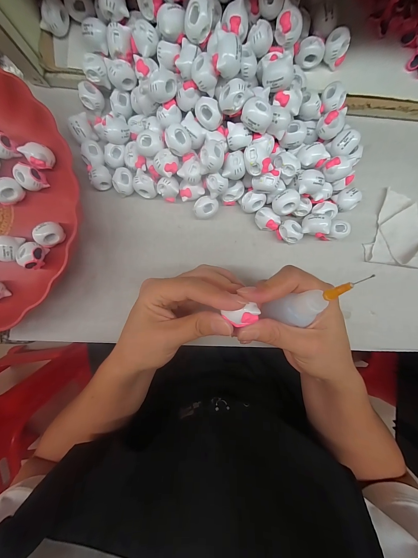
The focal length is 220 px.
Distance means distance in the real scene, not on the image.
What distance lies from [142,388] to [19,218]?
0.22m

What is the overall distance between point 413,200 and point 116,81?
0.32 metres

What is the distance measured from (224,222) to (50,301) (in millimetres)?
201

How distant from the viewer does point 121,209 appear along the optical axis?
0.24 metres

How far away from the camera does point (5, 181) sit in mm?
209

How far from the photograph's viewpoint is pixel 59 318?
241 mm

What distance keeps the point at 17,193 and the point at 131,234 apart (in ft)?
0.36

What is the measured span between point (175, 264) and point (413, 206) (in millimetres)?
259

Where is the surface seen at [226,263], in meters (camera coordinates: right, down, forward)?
(0.019, -0.017, 0.241)

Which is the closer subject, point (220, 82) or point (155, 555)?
point (155, 555)

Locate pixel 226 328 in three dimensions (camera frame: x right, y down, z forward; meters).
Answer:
(0.012, 0.034, 0.153)

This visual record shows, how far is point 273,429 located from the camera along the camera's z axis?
24.2 centimetres

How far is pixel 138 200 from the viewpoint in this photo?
23.8cm

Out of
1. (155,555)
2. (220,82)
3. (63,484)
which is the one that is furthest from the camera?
(220,82)

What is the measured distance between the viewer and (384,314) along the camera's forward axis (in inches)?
9.55

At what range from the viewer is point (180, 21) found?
178 mm

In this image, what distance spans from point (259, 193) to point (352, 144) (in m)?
0.09

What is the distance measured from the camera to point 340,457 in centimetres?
22.9

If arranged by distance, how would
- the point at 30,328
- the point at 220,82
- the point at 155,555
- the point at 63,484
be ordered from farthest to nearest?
the point at 30,328 > the point at 220,82 > the point at 63,484 > the point at 155,555

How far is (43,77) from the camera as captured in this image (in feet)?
0.72

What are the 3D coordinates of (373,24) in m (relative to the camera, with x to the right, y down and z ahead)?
(0.159, -0.246, 0.216)

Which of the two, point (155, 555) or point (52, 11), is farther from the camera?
point (52, 11)
